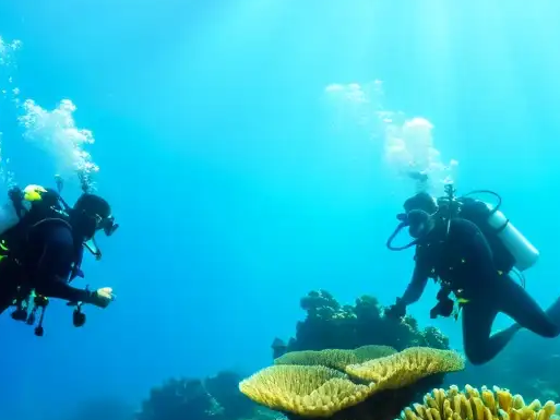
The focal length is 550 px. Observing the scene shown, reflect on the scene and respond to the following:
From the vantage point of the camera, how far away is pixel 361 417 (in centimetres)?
541

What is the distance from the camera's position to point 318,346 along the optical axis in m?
12.3

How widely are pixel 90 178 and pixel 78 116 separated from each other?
64133 mm

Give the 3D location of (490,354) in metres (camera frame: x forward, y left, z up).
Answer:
(8.85, -3.02, -2.06)

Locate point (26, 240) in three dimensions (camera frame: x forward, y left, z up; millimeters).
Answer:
(6184, 2987, -357)

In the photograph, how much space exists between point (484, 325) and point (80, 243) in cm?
578

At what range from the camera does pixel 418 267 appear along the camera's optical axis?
26.7 ft

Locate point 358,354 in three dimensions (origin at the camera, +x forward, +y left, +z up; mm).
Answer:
(7988, -1014, -1926)

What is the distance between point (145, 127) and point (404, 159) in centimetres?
5602

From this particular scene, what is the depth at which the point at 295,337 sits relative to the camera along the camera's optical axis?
1347 centimetres

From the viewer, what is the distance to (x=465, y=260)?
306 inches

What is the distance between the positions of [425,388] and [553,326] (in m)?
3.26

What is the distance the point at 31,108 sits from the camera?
6379 cm

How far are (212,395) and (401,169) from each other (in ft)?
34.9

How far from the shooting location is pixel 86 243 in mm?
6796

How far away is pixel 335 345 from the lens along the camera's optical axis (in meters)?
12.0

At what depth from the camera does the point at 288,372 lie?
610 centimetres
